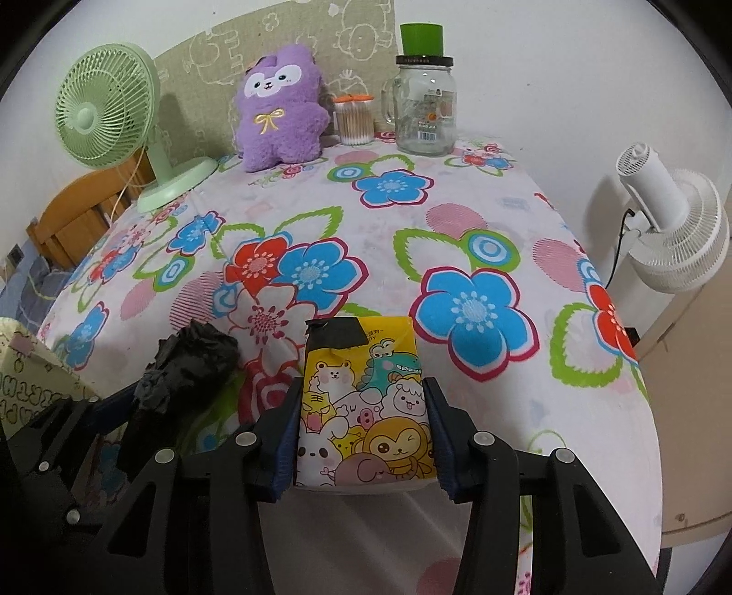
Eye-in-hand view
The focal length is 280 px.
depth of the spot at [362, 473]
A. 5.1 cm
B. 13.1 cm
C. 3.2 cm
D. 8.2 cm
D
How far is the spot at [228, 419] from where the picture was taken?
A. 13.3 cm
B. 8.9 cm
A
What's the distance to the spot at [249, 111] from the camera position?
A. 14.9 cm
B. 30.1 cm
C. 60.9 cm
B
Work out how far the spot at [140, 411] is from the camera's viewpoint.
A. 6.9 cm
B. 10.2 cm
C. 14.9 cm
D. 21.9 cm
B
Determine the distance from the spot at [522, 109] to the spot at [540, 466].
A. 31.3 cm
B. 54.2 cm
B
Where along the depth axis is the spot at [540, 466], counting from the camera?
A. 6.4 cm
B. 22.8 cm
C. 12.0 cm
A
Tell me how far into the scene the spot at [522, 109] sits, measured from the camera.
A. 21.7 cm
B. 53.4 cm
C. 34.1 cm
C
